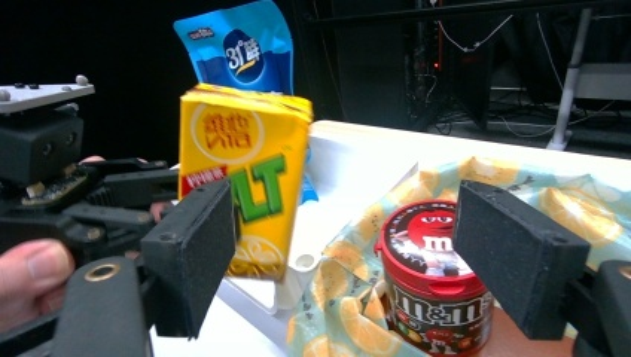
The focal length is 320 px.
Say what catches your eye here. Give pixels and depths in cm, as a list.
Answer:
- red candy tub (435, 283): 16.0 cm

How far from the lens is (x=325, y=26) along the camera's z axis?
55.46 inches

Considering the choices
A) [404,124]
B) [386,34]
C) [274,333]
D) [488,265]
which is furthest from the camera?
[404,124]

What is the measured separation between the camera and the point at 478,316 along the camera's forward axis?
0.17 m

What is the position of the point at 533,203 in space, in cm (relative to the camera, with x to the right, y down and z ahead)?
(16.1, 1.9, 23.7)

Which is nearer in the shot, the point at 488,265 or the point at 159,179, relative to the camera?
the point at 488,265

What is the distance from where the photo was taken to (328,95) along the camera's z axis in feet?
5.40

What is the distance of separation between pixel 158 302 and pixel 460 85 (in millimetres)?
2061

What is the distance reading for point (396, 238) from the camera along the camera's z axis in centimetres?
18.5

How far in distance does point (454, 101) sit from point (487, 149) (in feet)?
5.48

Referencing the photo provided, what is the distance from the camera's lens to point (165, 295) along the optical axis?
0.07 meters

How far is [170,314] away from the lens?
0.222ft

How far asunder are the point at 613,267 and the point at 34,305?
21.9cm

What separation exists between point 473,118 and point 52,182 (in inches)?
73.51

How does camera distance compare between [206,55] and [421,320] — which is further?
[206,55]

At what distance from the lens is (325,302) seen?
0.23 m

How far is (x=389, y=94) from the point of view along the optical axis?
1.65 meters

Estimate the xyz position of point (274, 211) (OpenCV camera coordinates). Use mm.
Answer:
(-18, 15, 144)
